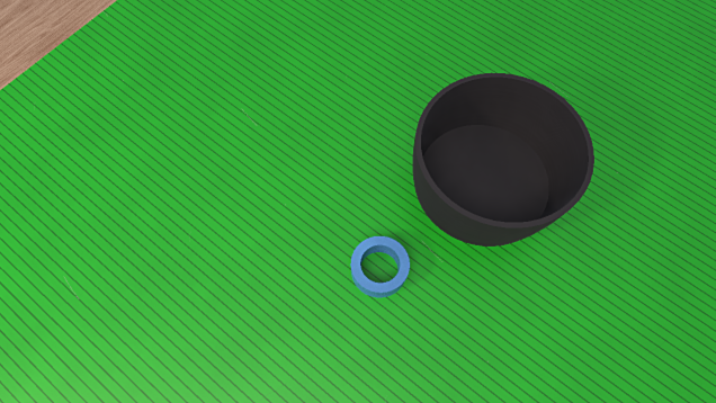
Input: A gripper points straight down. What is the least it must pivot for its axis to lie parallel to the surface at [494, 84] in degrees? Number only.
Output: 2
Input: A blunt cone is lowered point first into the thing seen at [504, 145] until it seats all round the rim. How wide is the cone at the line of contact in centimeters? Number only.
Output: 13.0
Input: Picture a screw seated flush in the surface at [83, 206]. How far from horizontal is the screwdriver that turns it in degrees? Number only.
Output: 90
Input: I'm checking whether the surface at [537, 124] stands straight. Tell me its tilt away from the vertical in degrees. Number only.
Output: 7
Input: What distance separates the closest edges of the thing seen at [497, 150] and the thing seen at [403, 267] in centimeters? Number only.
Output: 3.7
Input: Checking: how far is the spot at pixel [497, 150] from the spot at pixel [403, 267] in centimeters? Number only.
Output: 15.1
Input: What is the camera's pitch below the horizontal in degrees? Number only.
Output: 65
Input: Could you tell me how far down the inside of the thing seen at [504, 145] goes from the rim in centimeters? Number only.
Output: 5.9
